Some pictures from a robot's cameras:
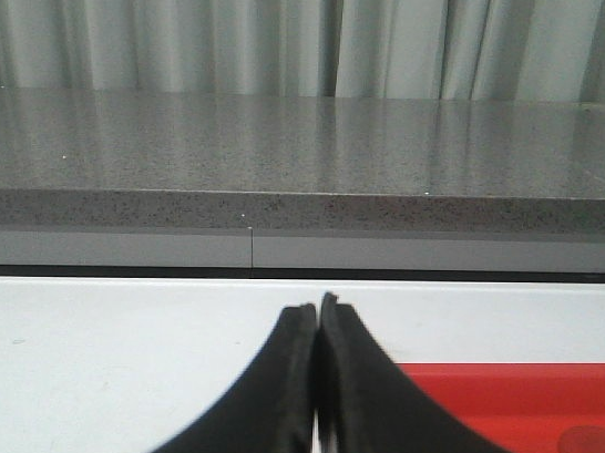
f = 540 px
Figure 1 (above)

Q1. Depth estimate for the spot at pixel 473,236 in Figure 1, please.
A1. About 562 millimeters.

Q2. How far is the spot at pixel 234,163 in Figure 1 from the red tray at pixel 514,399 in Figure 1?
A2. About 390 millimeters.

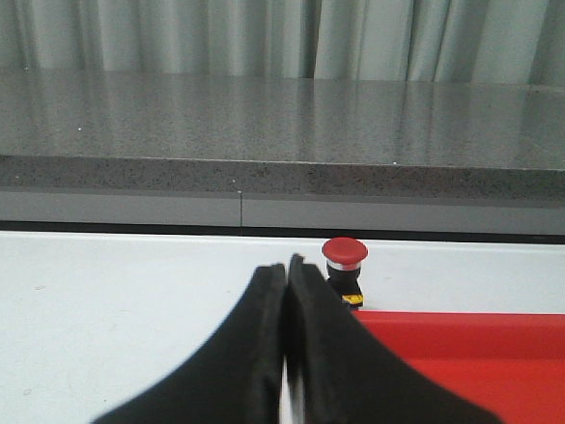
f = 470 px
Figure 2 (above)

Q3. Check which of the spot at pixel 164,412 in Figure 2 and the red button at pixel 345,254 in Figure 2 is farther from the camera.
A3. The red button at pixel 345,254 in Figure 2.

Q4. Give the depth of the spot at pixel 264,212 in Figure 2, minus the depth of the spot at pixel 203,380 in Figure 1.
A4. 150 millimeters.

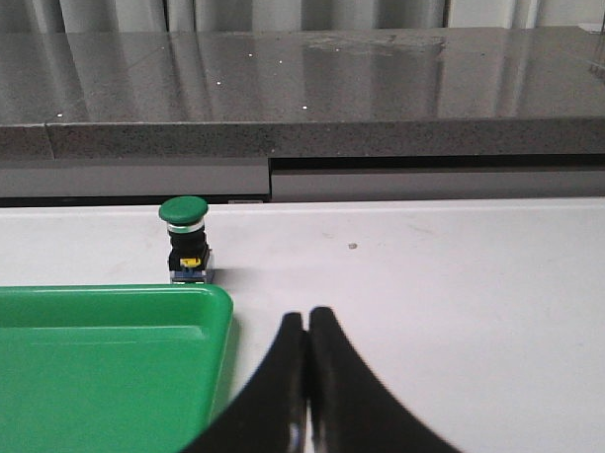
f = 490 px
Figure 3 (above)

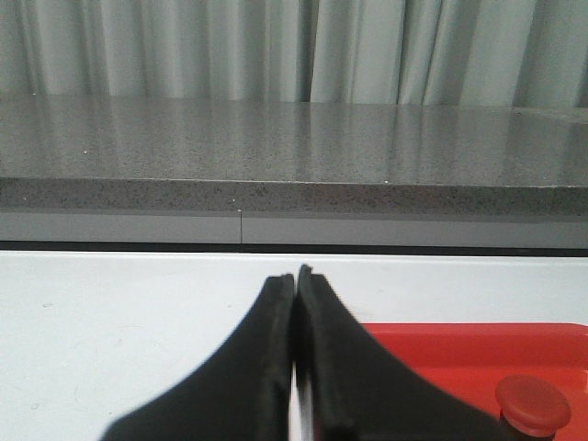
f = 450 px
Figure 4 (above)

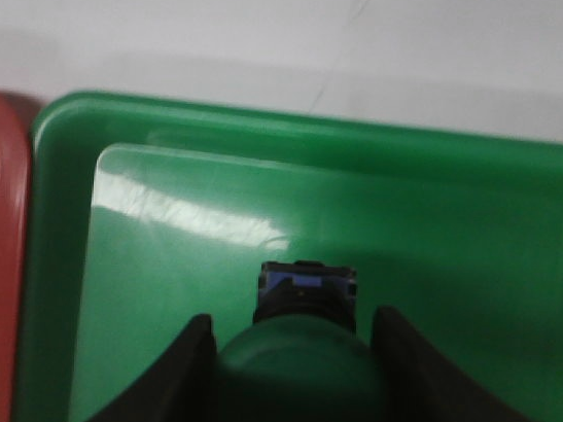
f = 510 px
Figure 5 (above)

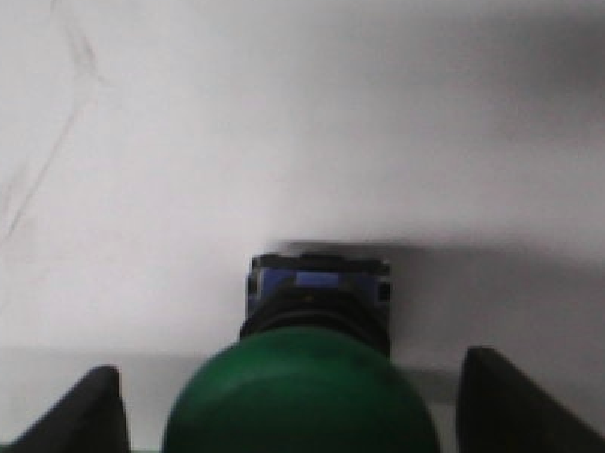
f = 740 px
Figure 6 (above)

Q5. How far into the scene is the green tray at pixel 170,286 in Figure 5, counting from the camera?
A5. About 236 millimeters.

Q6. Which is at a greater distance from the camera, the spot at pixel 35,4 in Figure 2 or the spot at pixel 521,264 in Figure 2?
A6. The spot at pixel 35,4 in Figure 2.

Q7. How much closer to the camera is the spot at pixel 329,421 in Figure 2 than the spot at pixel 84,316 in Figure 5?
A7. 175 millimeters.

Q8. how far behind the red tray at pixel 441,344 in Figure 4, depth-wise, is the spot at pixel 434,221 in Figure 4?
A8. About 185 millimeters.

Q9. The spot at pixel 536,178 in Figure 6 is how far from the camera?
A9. About 172 millimeters.

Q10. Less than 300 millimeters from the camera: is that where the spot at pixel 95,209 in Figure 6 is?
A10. Yes.

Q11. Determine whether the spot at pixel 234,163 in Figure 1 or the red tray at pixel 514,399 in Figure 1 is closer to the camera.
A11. The red tray at pixel 514,399 in Figure 1.

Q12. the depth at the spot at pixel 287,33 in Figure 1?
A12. About 1107 millimeters.

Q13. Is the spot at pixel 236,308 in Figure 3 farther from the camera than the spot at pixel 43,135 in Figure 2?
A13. No.

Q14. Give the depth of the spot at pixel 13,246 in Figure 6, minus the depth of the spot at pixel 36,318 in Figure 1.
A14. -320 millimeters.

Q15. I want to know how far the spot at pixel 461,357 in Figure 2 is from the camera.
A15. About 389 millimeters.

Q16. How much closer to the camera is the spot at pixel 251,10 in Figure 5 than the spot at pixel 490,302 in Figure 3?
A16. 169 millimeters.

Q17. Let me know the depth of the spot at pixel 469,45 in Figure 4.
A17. About 1141 millimeters.

